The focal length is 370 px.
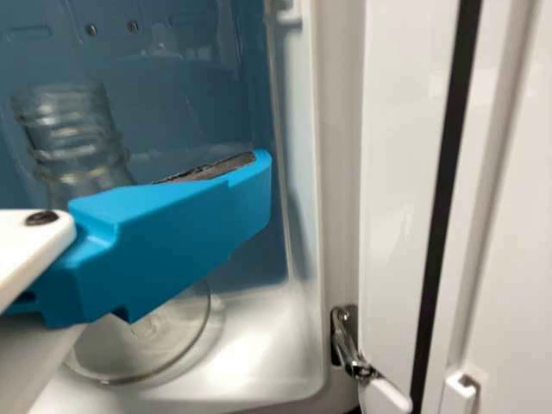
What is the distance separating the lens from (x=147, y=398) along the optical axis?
7.31 inches

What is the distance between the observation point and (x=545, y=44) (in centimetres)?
7.3

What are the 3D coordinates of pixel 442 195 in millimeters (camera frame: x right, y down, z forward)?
(45, -3, 99)

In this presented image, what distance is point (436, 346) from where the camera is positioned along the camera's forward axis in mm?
117

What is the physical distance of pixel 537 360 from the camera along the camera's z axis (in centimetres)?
9.6

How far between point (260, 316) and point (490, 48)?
186 mm

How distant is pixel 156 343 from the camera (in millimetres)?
198

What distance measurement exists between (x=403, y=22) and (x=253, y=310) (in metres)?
0.182

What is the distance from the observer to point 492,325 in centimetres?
10.4

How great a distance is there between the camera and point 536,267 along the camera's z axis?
89mm

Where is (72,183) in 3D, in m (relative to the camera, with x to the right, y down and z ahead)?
(-0.087, -0.011, 0.166)

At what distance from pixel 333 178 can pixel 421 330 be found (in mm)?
57

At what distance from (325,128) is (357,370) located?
3.81 inches

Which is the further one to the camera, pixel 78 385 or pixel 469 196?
pixel 78 385

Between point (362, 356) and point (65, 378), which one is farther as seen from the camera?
point (65, 378)

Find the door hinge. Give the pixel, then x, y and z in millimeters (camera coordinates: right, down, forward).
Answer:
(350, 354), at (32, 61, 156)

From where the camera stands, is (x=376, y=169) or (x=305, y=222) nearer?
(x=376, y=169)

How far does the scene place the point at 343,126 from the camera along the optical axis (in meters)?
0.123
